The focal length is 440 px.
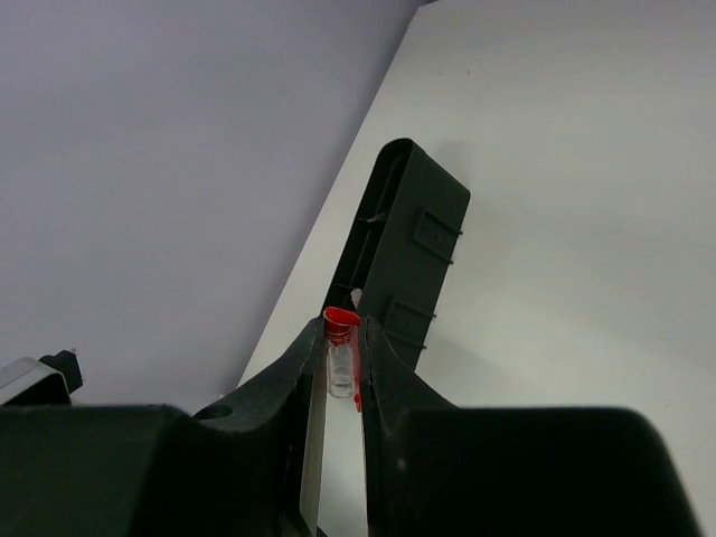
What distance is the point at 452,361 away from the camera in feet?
1.364

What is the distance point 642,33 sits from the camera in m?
0.395

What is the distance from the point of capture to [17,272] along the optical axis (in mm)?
515

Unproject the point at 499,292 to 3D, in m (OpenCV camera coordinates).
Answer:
(0.128, 0.019, 0.405)

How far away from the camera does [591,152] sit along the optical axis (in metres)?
0.389

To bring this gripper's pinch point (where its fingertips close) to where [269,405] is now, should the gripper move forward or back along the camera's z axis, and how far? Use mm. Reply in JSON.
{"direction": "back", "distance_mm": 71}

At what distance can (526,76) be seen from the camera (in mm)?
481

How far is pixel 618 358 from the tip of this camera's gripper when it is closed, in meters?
0.254

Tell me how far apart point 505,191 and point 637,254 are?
14.7 cm

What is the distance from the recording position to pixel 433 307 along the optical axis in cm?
45.3

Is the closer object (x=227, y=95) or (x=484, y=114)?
(x=484, y=114)

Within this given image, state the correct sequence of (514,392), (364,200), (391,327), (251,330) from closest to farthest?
(514,392), (391,327), (364,200), (251,330)

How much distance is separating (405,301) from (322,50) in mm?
443

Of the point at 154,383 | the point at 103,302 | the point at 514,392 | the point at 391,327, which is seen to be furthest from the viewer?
the point at 154,383

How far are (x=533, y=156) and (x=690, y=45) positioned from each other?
145mm

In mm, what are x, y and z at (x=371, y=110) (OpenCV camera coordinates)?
(18, -254, 693)

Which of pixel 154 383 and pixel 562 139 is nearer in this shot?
pixel 562 139

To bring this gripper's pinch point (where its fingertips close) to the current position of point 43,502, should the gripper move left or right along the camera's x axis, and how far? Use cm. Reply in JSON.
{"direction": "left", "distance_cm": 1.7}

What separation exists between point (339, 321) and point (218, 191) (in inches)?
20.99

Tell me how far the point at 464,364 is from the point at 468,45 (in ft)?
1.385

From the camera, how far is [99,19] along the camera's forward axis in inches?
19.69

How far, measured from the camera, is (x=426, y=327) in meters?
0.449

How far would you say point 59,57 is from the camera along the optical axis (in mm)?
489

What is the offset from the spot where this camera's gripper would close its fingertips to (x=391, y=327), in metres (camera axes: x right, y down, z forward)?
(0.034, 0.032, 0.263)

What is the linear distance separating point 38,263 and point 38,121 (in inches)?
6.48

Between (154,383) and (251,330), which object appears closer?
(154,383)

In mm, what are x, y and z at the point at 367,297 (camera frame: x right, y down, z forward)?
(6, 22, 392)
